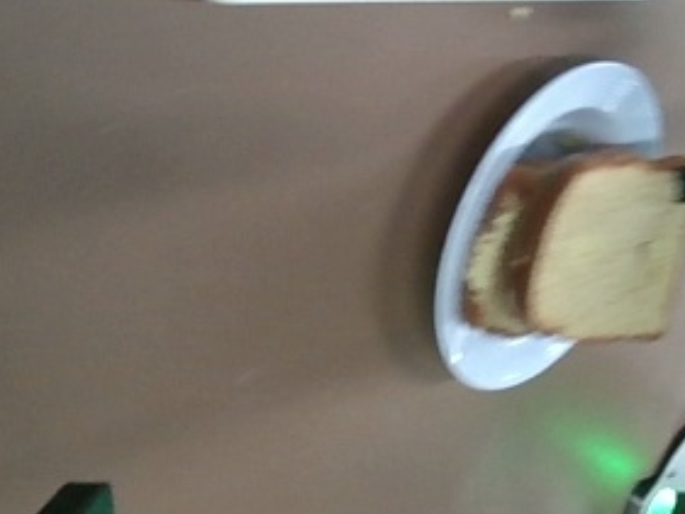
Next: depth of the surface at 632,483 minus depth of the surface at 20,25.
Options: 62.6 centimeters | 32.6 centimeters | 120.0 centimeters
62.6 centimeters
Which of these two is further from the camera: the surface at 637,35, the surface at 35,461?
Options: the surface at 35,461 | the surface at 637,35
the surface at 637,35
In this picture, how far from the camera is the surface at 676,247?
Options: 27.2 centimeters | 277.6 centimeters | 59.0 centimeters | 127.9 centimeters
59.0 centimeters
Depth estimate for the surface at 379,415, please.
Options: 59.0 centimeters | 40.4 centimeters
59.0 centimeters
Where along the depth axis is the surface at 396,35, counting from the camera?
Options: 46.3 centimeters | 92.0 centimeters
46.3 centimeters
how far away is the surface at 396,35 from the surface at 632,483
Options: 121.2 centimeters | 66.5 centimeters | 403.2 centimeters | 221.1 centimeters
66.5 centimeters
